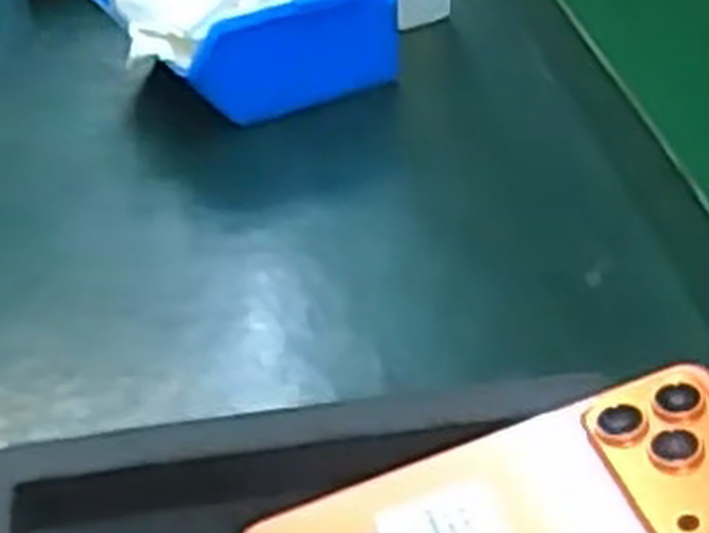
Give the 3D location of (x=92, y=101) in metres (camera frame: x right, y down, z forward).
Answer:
(-0.143, -0.090, 0.697)

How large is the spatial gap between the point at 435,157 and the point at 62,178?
0.185m

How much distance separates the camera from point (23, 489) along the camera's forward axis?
0.406m

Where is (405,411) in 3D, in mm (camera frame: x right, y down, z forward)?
(17, 49, 424)

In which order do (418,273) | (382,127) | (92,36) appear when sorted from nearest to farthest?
(418,273)
(382,127)
(92,36)

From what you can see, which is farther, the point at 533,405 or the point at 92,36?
the point at 92,36

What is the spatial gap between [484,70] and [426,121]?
0.219ft

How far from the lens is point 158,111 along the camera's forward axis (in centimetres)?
67.9

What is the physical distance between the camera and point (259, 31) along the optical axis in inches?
24.53

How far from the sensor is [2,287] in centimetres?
55.2

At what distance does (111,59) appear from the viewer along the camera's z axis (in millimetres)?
740

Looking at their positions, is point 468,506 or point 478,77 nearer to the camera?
point 468,506

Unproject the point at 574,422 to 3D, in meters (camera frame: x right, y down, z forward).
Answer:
(0.072, 0.051, 0.403)

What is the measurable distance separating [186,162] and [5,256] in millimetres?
108

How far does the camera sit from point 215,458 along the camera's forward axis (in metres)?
0.416

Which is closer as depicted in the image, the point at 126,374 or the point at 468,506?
the point at 468,506

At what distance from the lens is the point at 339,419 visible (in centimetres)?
42.5

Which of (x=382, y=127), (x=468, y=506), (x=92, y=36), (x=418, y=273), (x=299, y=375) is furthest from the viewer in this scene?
(x=92, y=36)

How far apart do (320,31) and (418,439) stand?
0.955 ft

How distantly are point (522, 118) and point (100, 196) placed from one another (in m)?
0.220

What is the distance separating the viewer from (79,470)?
0.412 meters

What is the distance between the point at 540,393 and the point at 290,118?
282mm

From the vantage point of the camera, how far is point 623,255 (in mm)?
555
